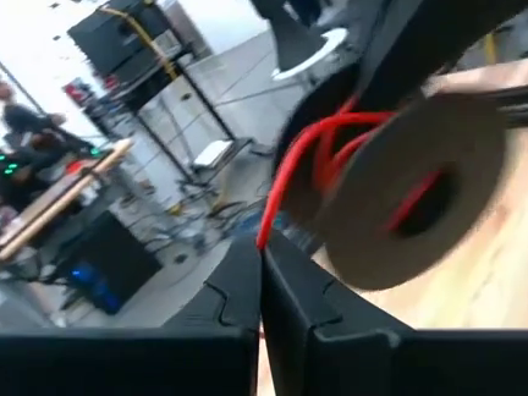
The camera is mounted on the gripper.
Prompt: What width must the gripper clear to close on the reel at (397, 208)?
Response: The width of the reel at (397, 208) is 5.6 centimeters.

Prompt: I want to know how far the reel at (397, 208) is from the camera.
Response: The distance from the camera to the reel at (397, 208) is 10.4 centimeters.

